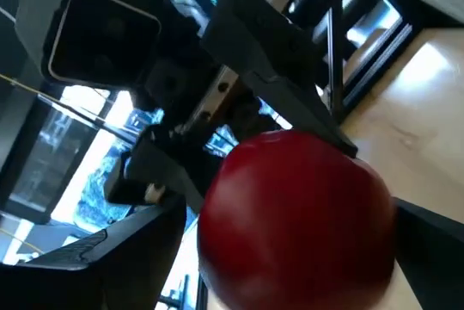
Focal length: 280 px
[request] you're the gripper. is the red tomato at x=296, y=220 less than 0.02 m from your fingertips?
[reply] Nope.
